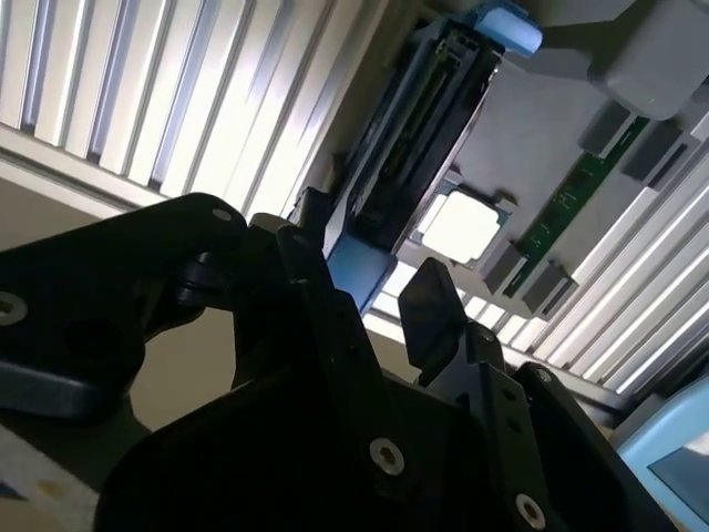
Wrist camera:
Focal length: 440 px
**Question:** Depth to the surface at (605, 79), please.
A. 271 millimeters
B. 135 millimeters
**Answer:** B

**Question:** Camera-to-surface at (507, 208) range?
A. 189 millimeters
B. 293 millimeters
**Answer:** B

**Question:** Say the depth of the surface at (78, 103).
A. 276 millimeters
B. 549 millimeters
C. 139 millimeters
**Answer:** A

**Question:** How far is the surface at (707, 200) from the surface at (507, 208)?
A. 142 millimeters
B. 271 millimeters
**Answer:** A

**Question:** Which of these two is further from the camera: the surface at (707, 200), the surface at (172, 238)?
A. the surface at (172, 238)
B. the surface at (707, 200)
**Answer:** B

